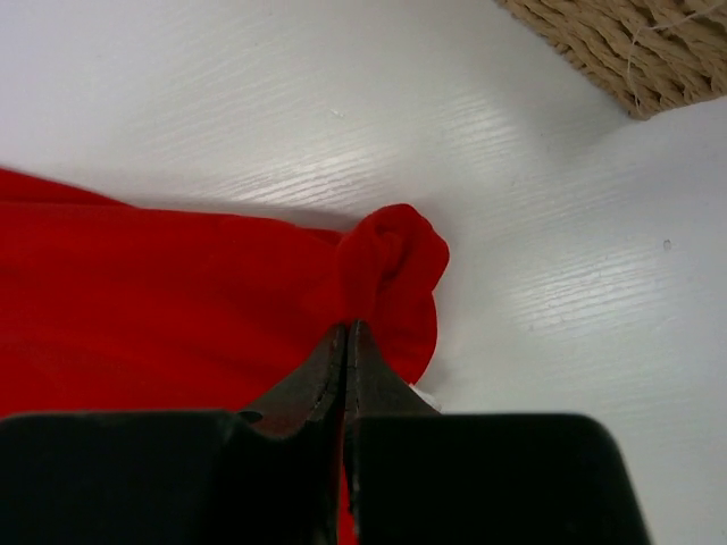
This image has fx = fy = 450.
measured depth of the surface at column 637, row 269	0.228 meters
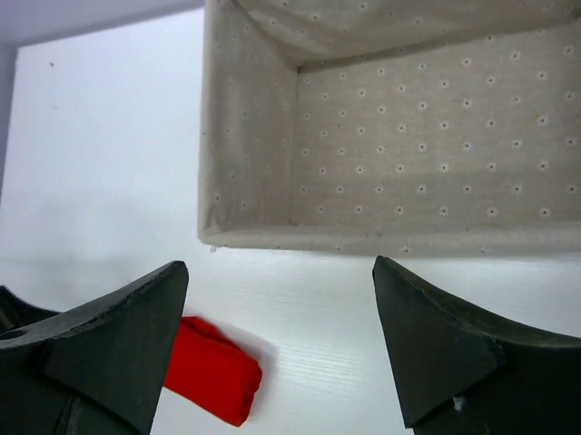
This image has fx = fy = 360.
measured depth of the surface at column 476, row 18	0.360 meters
